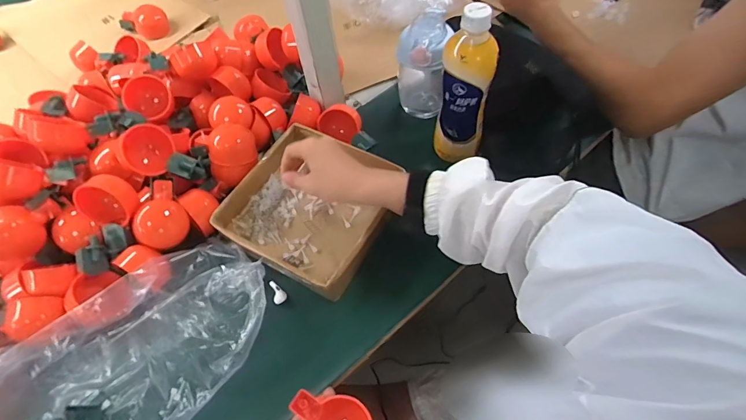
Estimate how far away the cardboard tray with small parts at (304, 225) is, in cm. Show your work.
Edge pixels: (251, 169), (374, 239)
True span: about 19.0 cm
Span in pixels = sqrt((374 - 251)^2 + (239 - 169)^2) = 142 px
Focal length: about 400 px
Distance from the camera = focal length * true span / span in pixels = 400 * 19.0 / 142 = 53.5 cm
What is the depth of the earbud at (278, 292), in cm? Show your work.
Edge pixels: (272, 280), (279, 305)
True span: about 3.2 cm
Span in pixels = sqrt((279 - 272)^2 + (305 - 280)^2) = 26 px
Distance from the camera = focal length * true span / span in pixels = 400 * 3.2 / 26 = 49.2 cm
